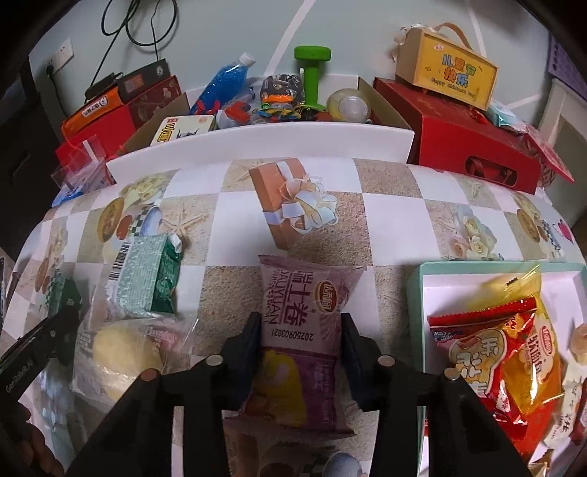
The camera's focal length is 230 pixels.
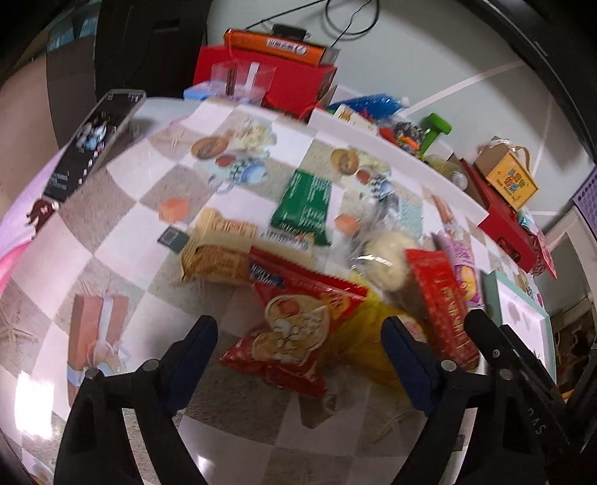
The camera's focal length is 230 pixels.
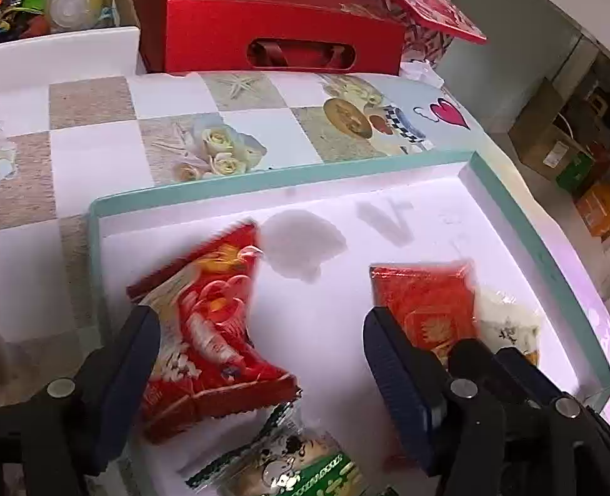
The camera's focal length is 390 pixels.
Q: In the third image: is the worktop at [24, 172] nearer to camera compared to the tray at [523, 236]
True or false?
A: True.
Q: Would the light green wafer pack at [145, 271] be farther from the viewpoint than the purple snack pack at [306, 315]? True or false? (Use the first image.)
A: True.
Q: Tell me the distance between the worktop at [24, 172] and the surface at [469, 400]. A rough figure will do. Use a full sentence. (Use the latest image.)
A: Measured in 3D, the distance from the worktop at [24, 172] to the surface at [469, 400] is 9 inches.
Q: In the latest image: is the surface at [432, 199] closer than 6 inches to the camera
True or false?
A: False.
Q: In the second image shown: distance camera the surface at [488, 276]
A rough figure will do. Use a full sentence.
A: The scene depth at the surface at [488, 276] is 10 inches.
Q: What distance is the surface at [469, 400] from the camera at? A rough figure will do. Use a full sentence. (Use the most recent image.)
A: The surface at [469, 400] lies at roughly 3 inches from the camera.
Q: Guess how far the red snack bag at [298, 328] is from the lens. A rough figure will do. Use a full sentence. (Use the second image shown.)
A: Measured from the camera, the red snack bag at [298, 328] is 4 inches away.
